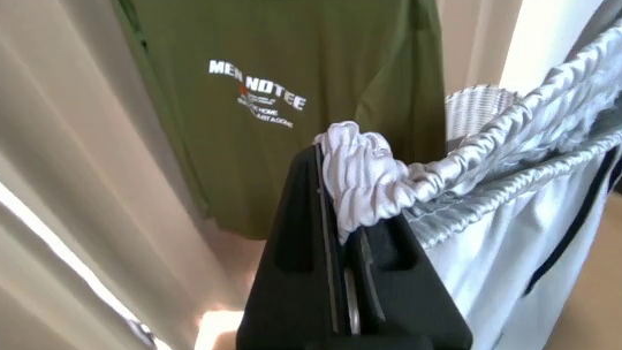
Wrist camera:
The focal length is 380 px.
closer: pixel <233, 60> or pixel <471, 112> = pixel <233, 60>
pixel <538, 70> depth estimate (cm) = 128.4
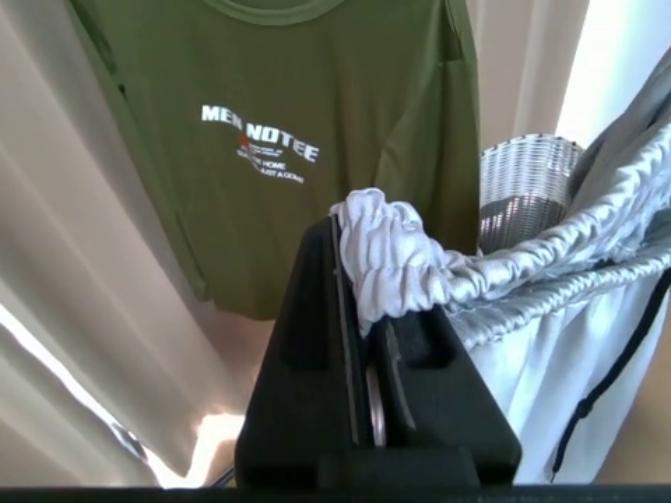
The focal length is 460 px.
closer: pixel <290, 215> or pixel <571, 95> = pixel <290, 215>
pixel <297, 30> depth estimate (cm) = 42.0
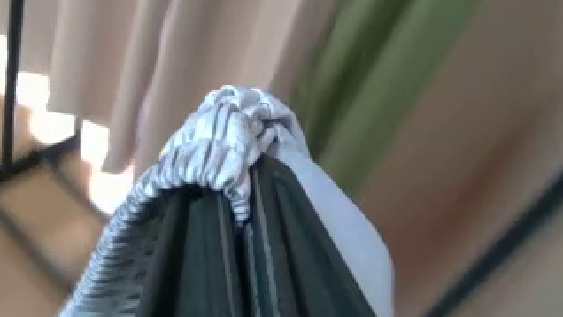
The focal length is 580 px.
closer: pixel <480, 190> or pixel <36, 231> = pixel <480, 190>
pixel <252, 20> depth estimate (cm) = 84.0
